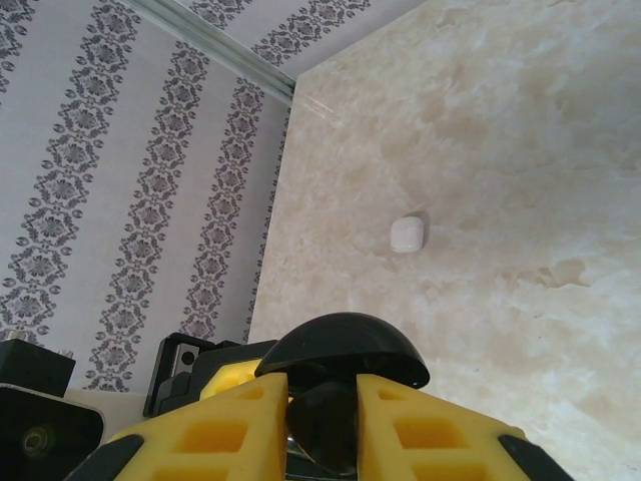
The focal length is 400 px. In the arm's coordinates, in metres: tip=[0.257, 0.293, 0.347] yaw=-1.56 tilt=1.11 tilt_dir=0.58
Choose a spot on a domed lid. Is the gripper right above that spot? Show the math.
Domed lid: at (346, 346)
Where the gripper would land: (323, 393)
Gap right in the image ≈ 0.007 m
Gap up in the image ≈ 0.010 m
Image right, in the arm's axes = (cos(yaw), sin(yaw)) = (cos(-1.56), sin(-1.56)) = (0.011, -1.000)
Image up, in the arm's axes = (-sin(yaw), cos(yaw)) = (1.000, 0.011)
Move = gap right × image right + gap up × image up = 0.007 × (0.011, -1.000) + 0.010 × (1.000, 0.011) = (0.010, -0.007) m
Target = tip + move = (0.257, 0.293) + (0.010, -0.007) = (0.267, 0.286) m
Distance to move = √(0.010² + (-0.007)²) = 0.012 m
Lined up (within 0.02 m)? 0.012 < 0.02, so yes
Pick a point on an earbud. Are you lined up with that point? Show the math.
Earbud: at (407, 234)
Where the gripper would land: (323, 393)
Gap right in the image ≈ -0.184 m (measured in the arm's xy plane; from this camera angle, the point appears right of the landing spot)
Gap up in the image ≈ 0.199 m
Image right, in the arm's axes = (cos(yaw), sin(yaw)) = (cos(-1.56), sin(-1.56)) = (0.011, -1.000)
Image up, in the arm's axes = (-sin(yaw), cos(yaw)) = (1.000, 0.011)
Move = gap right × image right + gap up × image up = -0.184 × (0.011, -1.000) + 0.199 × (1.000, 0.011) = (0.197, 0.186) m
Target = tip + move = (0.257, 0.293) + (0.197, 0.186) = (0.454, 0.479) m
Distance to move = √(0.197² + 0.186²) = 0.271 m
Lined up (within 0.02 m)? 0.271 ≥ 0.02, so no
